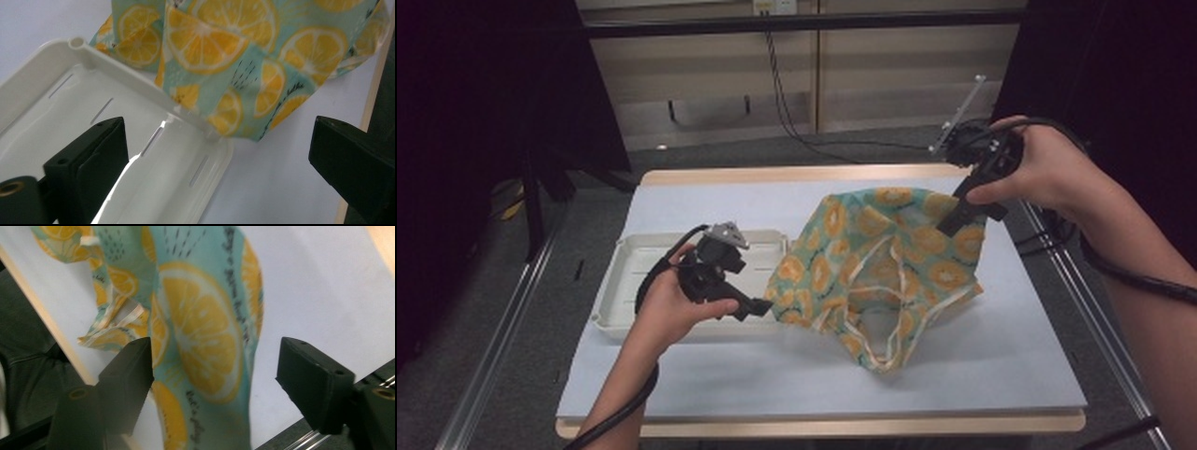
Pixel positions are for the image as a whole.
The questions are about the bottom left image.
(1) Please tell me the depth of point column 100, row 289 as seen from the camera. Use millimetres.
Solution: The depth is 293 mm.
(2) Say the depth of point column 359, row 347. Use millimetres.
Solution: Roughly 335 mm.
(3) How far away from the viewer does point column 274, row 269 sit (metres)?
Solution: It's 0.323 m away.
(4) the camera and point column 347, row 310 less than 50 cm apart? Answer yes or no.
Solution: yes
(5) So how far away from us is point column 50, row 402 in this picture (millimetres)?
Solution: 419 mm.
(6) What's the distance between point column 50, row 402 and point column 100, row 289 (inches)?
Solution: They're about 11.5 in apart.
